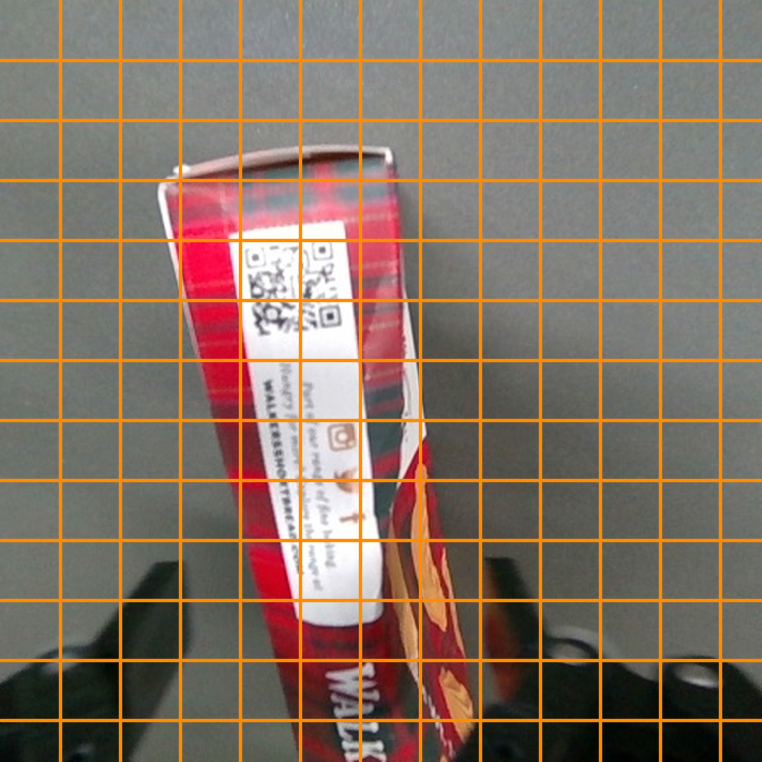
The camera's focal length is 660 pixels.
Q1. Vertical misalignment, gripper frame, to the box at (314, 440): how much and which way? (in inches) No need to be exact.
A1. 2 inches up

